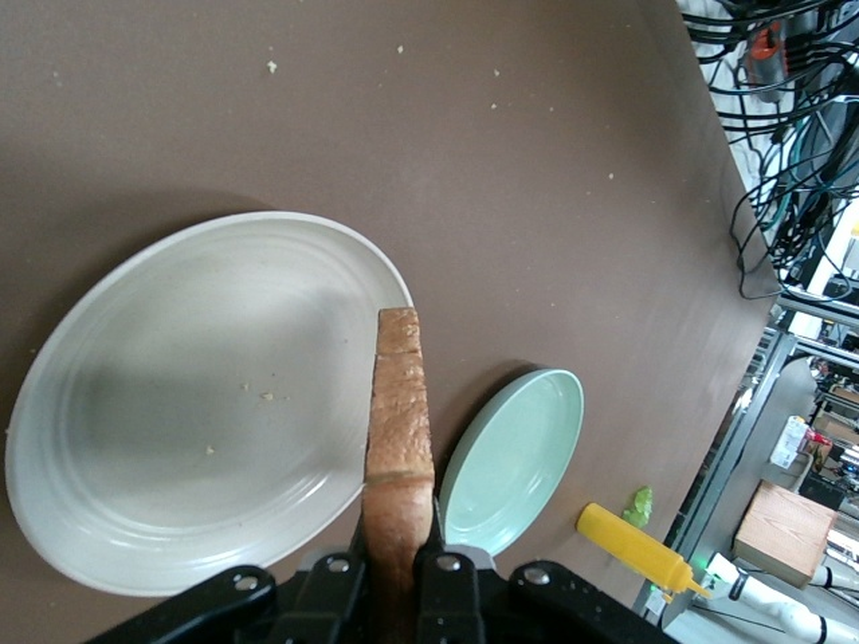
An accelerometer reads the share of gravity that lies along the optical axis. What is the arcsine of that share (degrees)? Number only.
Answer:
40
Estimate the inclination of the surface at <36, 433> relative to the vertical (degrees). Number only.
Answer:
66
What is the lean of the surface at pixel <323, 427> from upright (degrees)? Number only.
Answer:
89
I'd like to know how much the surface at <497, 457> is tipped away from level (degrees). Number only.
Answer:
2
